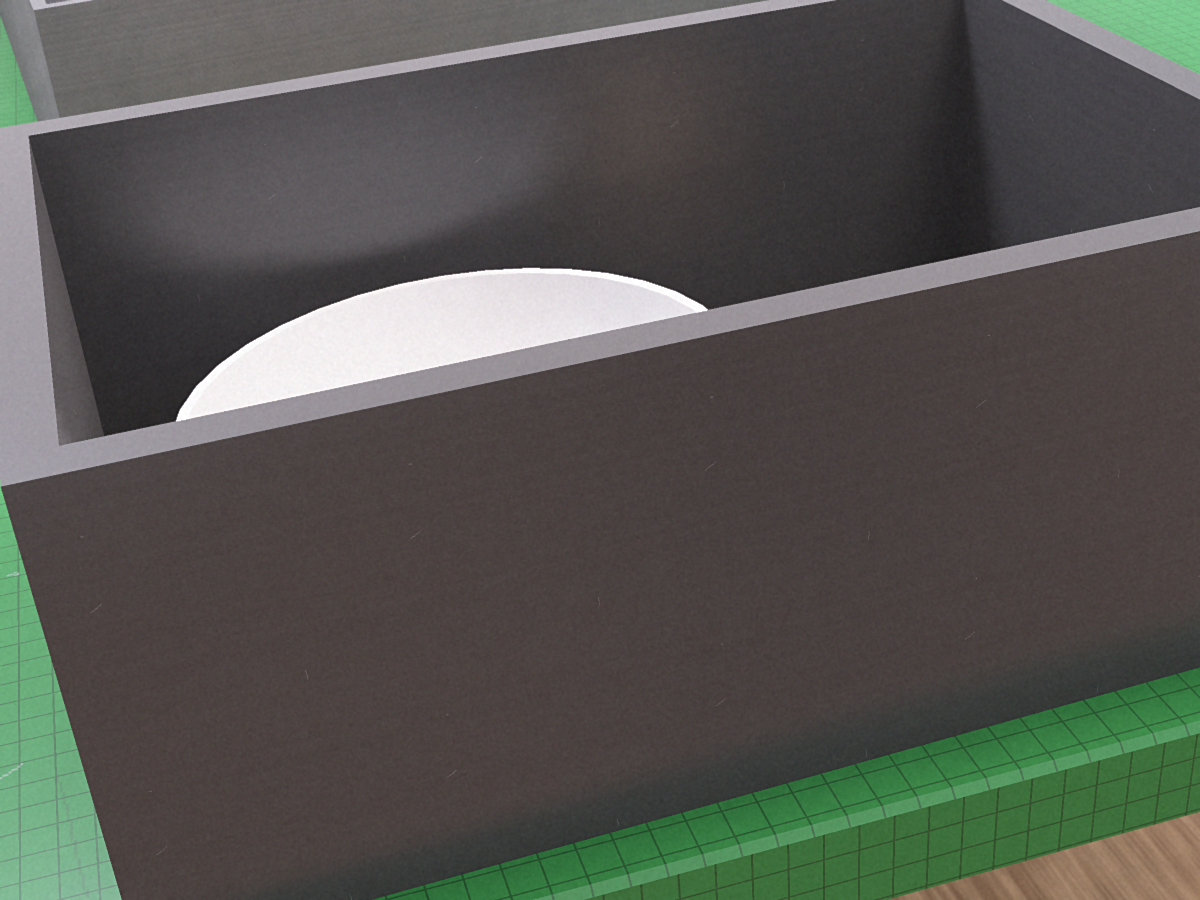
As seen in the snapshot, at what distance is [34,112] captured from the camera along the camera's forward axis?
851mm

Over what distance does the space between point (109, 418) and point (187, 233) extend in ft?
0.205

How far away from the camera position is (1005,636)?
39.8 centimetres

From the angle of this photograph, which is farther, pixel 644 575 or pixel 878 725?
pixel 878 725

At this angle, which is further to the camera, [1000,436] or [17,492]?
[1000,436]

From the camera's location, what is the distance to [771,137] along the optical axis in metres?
0.532

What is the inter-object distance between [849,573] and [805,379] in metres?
0.051

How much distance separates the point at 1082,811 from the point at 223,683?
20.5 cm

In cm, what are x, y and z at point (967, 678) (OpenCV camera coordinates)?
(8.6, 5.3, 40.0)

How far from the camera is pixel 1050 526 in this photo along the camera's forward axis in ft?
1.265

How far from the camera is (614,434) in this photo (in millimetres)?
337

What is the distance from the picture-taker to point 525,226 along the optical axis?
0.520 meters

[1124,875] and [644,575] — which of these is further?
[1124,875]

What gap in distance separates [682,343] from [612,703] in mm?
85

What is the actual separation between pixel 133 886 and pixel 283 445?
10.5 cm

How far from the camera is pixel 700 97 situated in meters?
0.518

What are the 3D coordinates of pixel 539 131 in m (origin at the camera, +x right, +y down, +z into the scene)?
(-0.018, -0.094, 0.507)

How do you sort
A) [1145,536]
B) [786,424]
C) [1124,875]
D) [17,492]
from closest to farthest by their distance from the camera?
[17,492]
[786,424]
[1145,536]
[1124,875]

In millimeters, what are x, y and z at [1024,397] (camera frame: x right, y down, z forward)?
(90, -11, 365)

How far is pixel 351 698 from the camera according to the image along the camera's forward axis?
0.348m

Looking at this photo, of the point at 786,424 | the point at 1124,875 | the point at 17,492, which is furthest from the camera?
the point at 1124,875

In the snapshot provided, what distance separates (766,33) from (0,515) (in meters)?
0.275

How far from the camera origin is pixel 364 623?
1.116ft
